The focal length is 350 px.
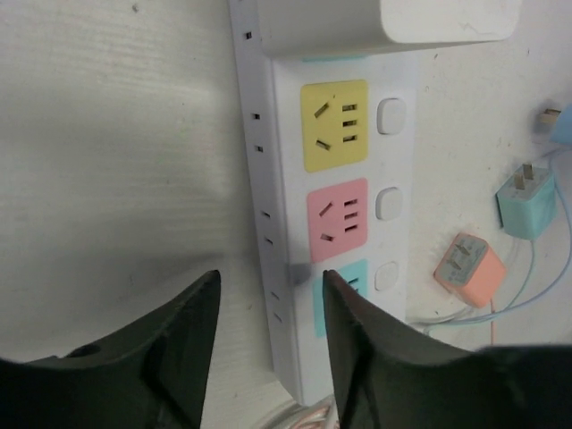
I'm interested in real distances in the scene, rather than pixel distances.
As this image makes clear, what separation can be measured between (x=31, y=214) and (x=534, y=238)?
326mm

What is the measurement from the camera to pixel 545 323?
430 mm

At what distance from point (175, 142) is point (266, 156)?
0.037 metres

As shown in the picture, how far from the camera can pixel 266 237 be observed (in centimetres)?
15.9

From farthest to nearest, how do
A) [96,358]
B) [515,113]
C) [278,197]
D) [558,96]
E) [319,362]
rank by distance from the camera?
1. [558,96]
2. [515,113]
3. [319,362]
4. [278,197]
5. [96,358]

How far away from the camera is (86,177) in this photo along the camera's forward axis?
0.127 m

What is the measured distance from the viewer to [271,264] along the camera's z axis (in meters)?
0.163

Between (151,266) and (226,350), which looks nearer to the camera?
(151,266)

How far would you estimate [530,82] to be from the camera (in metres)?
0.262

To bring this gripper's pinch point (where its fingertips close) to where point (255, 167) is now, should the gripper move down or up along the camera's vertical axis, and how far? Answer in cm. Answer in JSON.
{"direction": "up", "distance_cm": 4.6}

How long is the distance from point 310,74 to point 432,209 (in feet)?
0.495

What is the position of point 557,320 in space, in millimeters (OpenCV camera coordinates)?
(348, 135, 452)

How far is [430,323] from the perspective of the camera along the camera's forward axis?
283mm

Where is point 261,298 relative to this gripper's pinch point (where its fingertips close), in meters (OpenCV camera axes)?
(-0.008, 0.019, 0.037)

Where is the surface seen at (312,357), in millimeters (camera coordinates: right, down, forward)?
(10, 71, 176)

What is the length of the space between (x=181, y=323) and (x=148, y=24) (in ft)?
0.344

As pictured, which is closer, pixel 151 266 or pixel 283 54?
pixel 283 54

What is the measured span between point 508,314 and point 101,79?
16.15 inches

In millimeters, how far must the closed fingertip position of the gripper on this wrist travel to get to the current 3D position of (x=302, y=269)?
16

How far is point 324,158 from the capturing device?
0.474 feet

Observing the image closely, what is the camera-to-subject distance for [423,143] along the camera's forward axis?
21.8 cm

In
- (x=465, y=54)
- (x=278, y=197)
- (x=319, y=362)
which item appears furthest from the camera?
(x=465, y=54)

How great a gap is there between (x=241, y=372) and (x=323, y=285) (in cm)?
8.2

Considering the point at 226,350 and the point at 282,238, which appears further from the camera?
the point at 226,350

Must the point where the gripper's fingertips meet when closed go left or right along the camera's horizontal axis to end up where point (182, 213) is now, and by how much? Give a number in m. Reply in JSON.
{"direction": "left", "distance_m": 0.039}

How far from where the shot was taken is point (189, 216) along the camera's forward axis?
15.2 cm

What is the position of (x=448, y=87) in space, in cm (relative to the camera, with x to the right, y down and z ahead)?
(9.8, -8.1, 21.6)
